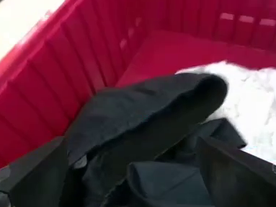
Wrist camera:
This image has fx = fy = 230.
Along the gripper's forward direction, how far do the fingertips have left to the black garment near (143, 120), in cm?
About 16.0cm along the axis.
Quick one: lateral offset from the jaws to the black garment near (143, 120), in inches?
I'd say 1.2in to the right.
